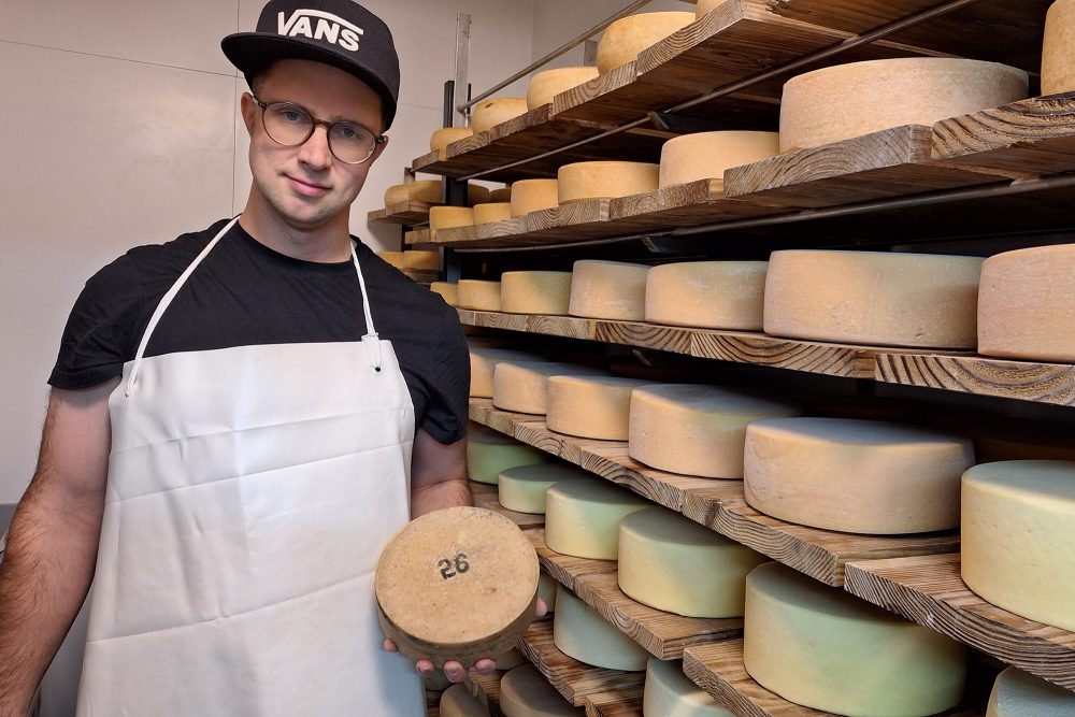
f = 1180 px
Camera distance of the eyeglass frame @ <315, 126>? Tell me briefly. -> The distance from the camera to the eyeglass frame @ <315, 126> is 1.26 meters.
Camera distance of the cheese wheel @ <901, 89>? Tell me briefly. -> The distance from the camera to the cheese wheel @ <901, 89> is 1.08 meters.
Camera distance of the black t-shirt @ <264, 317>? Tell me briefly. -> The distance from the camera to the black t-shirt @ <264, 317> is 1.28 meters.
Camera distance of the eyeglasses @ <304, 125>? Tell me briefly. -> The distance from the camera to the eyeglasses @ <304, 125> is 1.27 meters.
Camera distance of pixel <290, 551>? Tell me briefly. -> The distance from the camera to pixel <290, 551> is 1.24 meters.
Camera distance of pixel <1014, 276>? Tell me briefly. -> The distance from the camera to pixel <1014, 276> is 0.97 meters.
